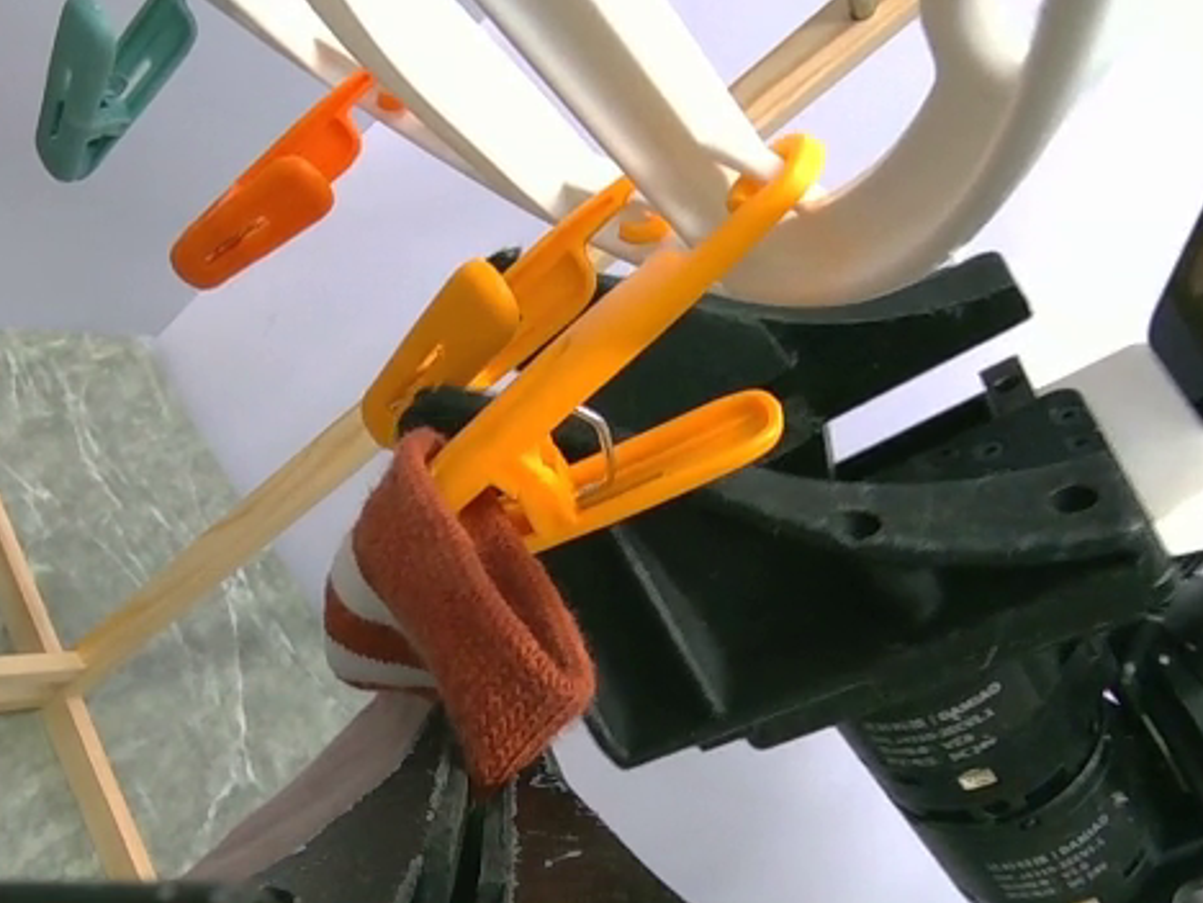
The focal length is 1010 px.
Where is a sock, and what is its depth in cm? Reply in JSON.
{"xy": [443, 605], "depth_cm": 11.7}
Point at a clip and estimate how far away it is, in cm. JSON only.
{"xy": [505, 451], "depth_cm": 13.2}
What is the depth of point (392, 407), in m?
0.174
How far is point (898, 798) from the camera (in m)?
0.237
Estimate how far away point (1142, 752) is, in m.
0.238
